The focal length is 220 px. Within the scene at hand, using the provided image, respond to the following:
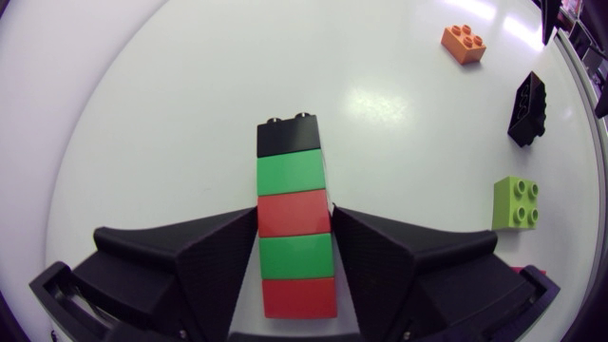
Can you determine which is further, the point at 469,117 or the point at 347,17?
the point at 347,17

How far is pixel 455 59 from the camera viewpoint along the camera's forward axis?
13.6 centimetres

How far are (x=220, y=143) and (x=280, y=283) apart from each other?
0.102 meters

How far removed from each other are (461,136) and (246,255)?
15.3cm

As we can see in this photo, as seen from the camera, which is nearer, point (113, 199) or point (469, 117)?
point (469, 117)

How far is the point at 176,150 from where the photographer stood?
0.159 metres

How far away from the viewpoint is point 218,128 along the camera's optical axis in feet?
0.514

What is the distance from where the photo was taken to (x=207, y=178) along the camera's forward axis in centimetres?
14.2

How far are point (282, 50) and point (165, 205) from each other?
161mm

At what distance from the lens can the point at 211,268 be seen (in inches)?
2.64

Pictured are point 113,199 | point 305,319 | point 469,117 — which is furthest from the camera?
point 113,199

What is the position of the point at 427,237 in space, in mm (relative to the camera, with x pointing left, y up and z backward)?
(-46, -28, -60)

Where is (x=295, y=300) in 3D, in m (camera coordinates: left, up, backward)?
(-0.001, -0.078, -0.097)

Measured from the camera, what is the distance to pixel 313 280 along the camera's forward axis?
0.099 meters

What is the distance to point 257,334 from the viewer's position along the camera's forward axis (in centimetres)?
9.6

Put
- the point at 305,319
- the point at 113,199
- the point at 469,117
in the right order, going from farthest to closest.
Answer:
the point at 113,199 > the point at 469,117 > the point at 305,319

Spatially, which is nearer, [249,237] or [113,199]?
[249,237]

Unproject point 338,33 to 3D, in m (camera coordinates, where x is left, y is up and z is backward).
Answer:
(-0.041, 0.109, -0.171)

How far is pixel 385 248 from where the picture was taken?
6.4 centimetres

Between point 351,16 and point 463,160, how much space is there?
16.6cm

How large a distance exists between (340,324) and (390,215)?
0.225ft

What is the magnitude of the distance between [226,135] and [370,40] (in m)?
0.143

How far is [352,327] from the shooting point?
87 millimetres
